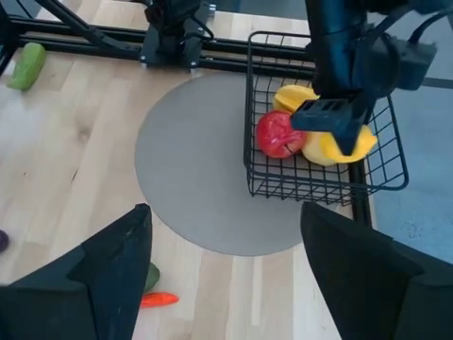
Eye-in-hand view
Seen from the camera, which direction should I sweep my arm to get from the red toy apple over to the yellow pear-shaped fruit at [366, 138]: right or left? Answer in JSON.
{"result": "right"}
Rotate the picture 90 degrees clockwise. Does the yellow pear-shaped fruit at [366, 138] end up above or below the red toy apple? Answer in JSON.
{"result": "below"}
